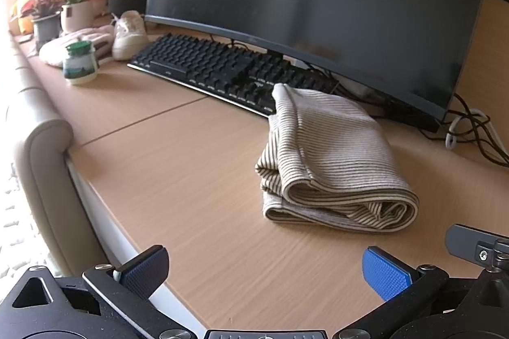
Someone mistakenly called the bigger of these two the smaller one. Which did they call smaller, the green-lidded jar or the beige striped garment at column 328, row 159?
Answer:
the beige striped garment
After a top-bottom mirror of this image, would the shoe sit in the left or right half?
Answer:
left
If both were moved onto an empty tray, which would take up more of its surface, the green-lidded jar or the beige striped garment at column 328, row 159?
Answer:
the beige striped garment
